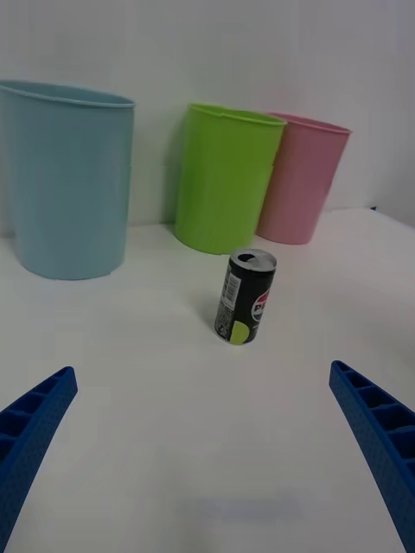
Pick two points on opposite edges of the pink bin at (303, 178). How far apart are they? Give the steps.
Physical span ≈ 26.1 cm
Edges: (283, 243), (310, 120)
Span in pixels = sqrt((310 - 283)^2 + (243 - 120)^2) = 126 px
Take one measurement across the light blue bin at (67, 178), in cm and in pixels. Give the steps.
Physical span ≈ 26.6 cm
Edges: (55, 278), (68, 87)
Span in pixels = sqrt((68 - 55)^2 + (278 - 87)^2) = 191 px
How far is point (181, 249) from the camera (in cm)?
59.3
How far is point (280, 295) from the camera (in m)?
0.516
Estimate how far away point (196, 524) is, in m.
0.227
